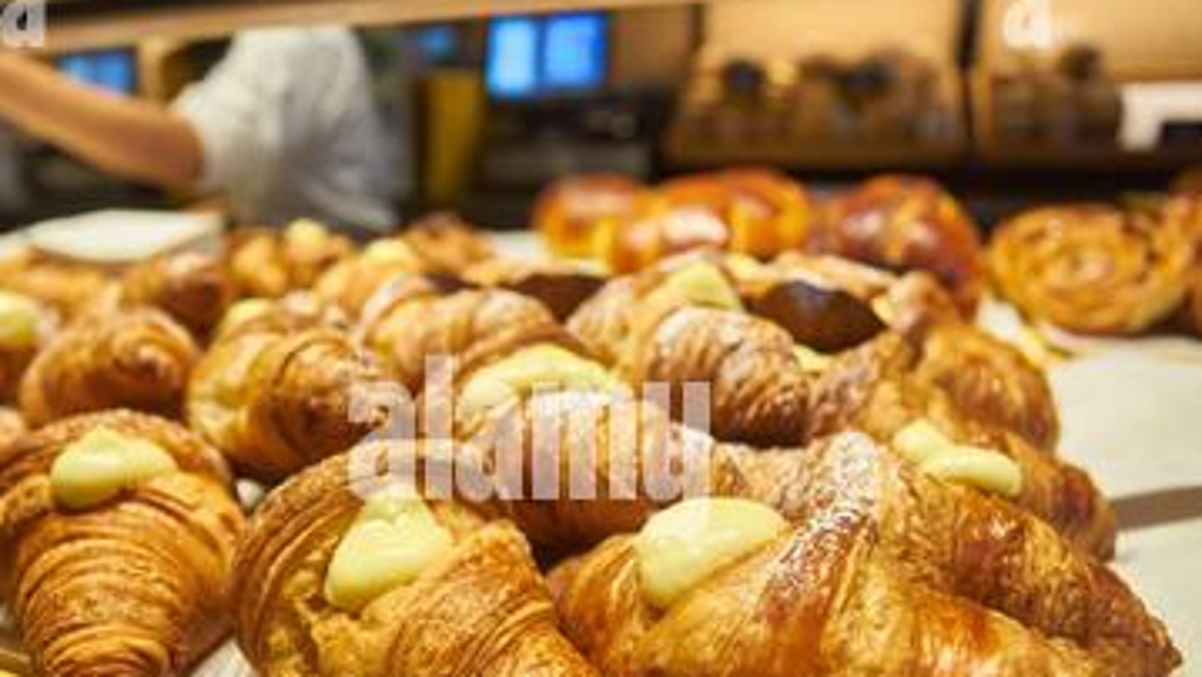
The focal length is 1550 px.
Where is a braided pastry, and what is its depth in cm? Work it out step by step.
Location: (1093, 266)
Edges: (989, 256), (1186, 276)
Apparent size = √((1186 − 989)² + (276 − 256)²) = 198 px
Physical size ≈ 9.4 cm
Distance = focal length × physical size ÷ apparent size = 1550 × 9.4 ÷ 198 = 73.6 cm
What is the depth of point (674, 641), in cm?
40.0
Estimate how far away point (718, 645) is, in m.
0.393
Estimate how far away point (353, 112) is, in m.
1.057
